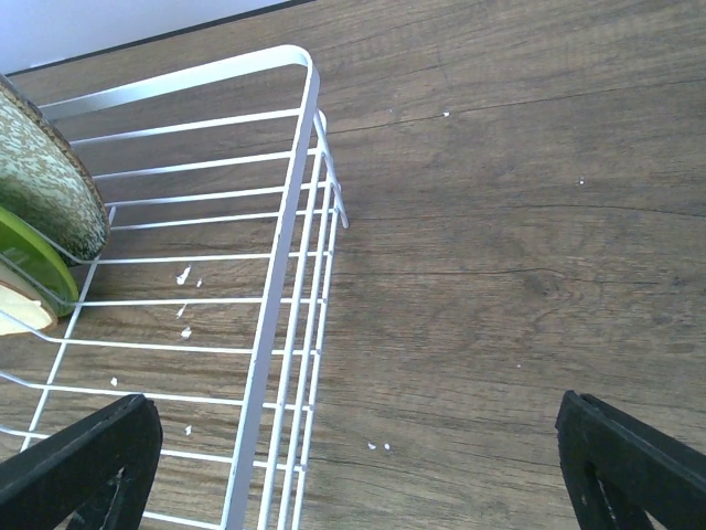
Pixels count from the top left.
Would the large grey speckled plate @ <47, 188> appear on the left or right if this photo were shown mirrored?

right

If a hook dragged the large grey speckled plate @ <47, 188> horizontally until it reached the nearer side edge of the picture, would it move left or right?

left

